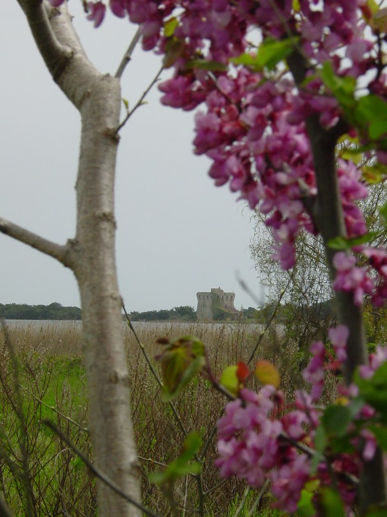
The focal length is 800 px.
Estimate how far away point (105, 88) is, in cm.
95.6
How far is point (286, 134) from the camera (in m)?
0.718
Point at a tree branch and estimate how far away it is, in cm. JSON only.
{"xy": [139, 101], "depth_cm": 105.1}
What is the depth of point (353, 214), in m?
0.732
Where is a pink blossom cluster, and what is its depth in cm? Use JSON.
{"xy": [262, 446], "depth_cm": 69.3}
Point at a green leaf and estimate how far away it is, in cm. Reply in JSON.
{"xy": [267, 54], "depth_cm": 65.8}
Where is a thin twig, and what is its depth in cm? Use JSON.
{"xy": [153, 370], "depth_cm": 139.1}
